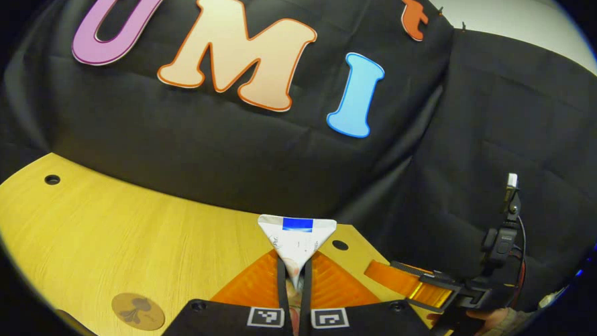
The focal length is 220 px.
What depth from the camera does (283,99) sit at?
526mm

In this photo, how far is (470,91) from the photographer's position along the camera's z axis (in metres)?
0.56

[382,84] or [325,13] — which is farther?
[382,84]

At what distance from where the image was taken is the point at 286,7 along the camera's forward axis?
425mm

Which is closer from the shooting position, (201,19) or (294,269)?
(294,269)

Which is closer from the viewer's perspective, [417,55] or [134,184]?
[134,184]

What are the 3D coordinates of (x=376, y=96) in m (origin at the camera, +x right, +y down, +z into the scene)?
(0.251, -0.261, 0.623)

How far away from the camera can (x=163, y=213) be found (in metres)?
0.43

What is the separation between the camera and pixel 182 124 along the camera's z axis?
0.45m

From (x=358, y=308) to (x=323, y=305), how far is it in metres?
0.02

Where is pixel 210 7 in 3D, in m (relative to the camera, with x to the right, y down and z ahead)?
(-0.216, -0.443, 0.350)

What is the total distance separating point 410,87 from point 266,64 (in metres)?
0.52

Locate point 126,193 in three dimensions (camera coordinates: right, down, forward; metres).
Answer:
(-0.438, 0.078, 0.416)

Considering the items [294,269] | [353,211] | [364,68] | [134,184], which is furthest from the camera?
[353,211]

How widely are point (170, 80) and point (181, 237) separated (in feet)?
1.31

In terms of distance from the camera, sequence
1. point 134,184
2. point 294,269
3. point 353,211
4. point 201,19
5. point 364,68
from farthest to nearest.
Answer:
point 353,211 > point 364,68 > point 134,184 > point 201,19 > point 294,269

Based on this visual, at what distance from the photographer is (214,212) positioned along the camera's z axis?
1.784ft

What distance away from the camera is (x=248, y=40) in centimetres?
43.0

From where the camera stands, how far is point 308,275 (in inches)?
3.99

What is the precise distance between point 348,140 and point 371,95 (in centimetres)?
18.1

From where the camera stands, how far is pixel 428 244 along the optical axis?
66.4 centimetres

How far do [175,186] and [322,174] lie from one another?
1.434 feet

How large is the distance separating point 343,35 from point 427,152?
0.58 meters
